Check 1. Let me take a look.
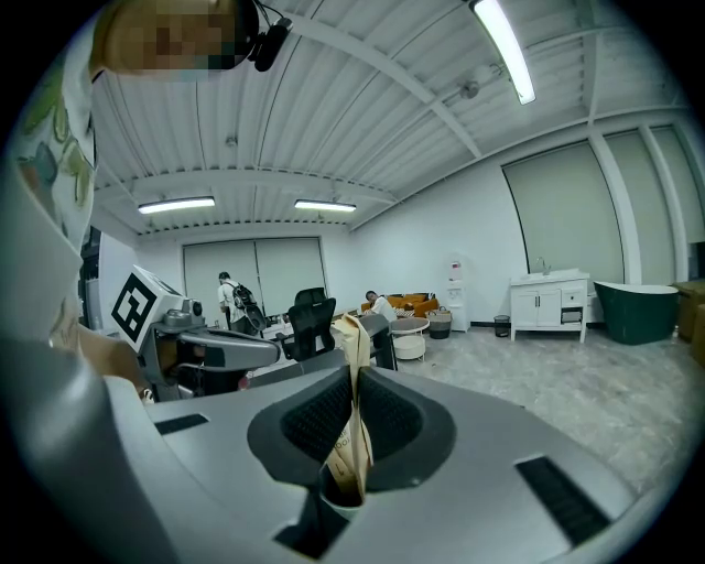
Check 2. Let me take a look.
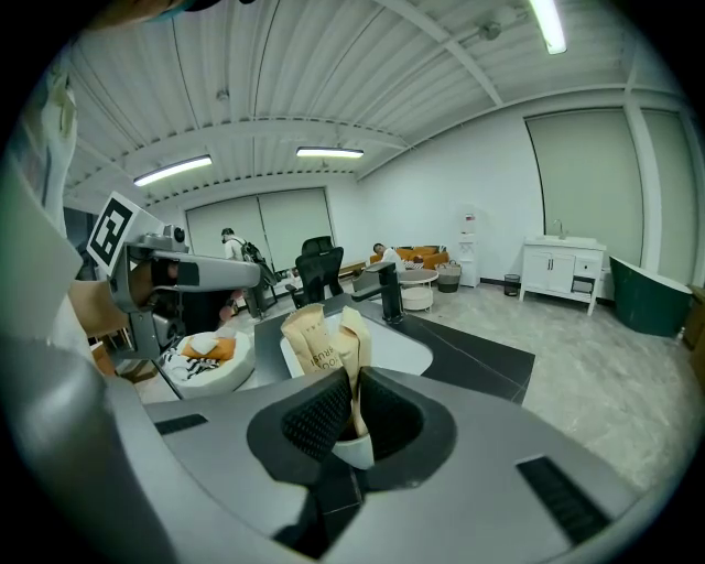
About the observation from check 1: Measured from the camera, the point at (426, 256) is 3.41 m away.
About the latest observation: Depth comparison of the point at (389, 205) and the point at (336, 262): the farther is the point at (389, 205).
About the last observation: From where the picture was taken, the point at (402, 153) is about 3.20 m away.
